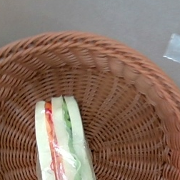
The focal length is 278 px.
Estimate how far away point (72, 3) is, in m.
0.33
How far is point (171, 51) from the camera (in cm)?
33.9
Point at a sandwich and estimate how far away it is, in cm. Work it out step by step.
Position in the image: (65, 168)
Edges: (39, 172), (90, 163)
Size in pixels = √((90 − 39)² + (172 − 163)²) = 52 px
True size ≈ 5.2 cm
Distance = focal length × true size ÷ size in pixels = 278 × 5.2 ÷ 52 = 27.8 cm
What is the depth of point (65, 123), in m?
0.30
